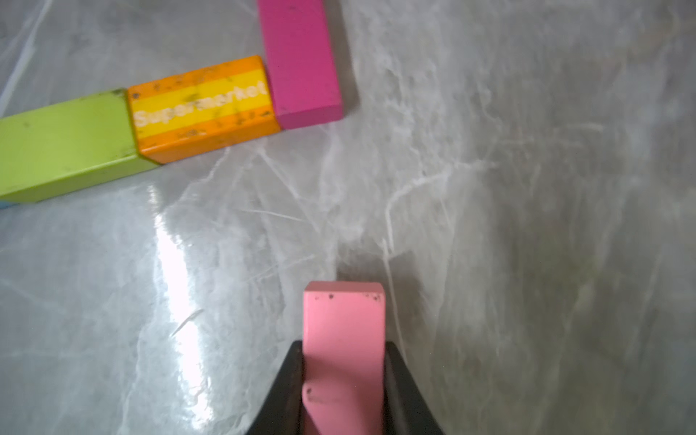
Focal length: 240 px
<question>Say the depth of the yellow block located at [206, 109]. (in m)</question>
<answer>0.103 m.</answer>
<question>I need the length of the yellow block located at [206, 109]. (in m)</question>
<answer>0.058 m.</answer>
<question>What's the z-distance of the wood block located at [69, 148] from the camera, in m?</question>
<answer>0.099 m.</answer>
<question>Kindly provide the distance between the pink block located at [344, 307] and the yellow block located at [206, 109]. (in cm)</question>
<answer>9.4 cm.</answer>
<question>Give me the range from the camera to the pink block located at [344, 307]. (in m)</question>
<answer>0.084 m.</answer>
